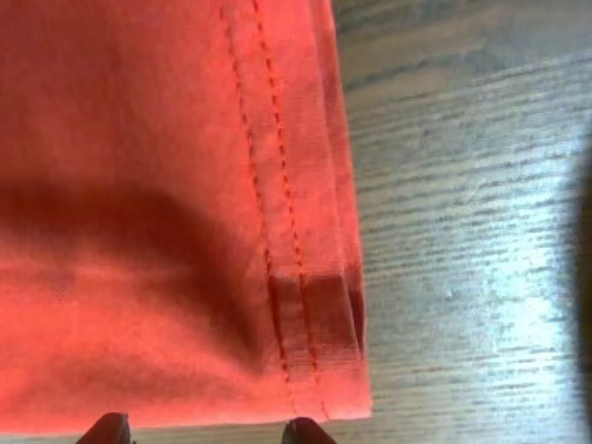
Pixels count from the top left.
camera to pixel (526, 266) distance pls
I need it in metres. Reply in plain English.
Seen from the camera, pixel (526, 266) lies at a depth of 0.124 m.
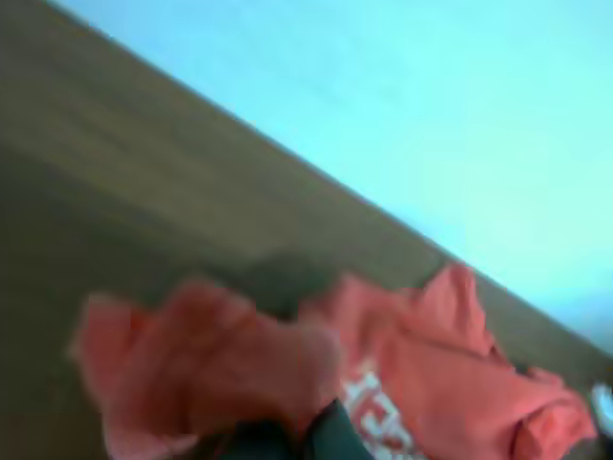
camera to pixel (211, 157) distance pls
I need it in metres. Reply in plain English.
Seen from the camera, pixel (211, 157) lies at a depth of 0.377 m.
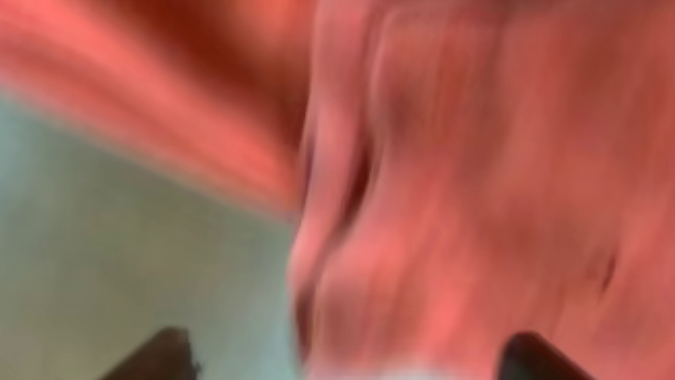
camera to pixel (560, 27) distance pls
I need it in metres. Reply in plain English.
Seen from the camera, pixel (560, 27) lies at a depth of 0.101 m.
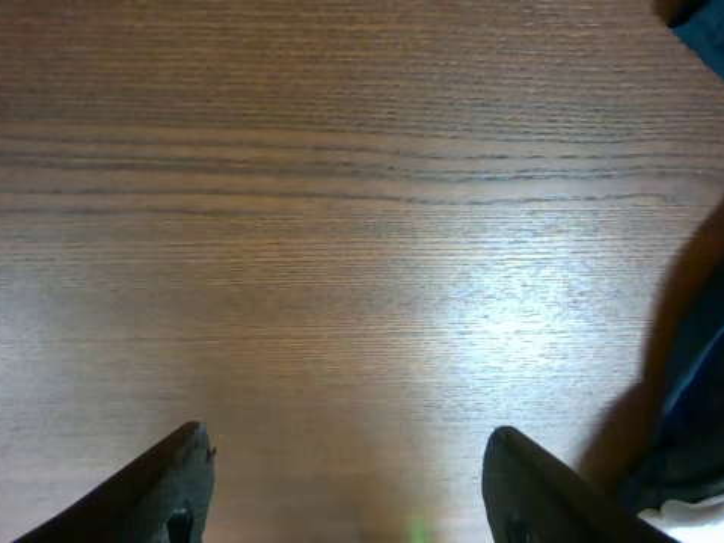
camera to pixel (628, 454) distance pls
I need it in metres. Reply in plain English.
Seen from the camera, pixel (628, 454) lies at a depth of 0.320 m.
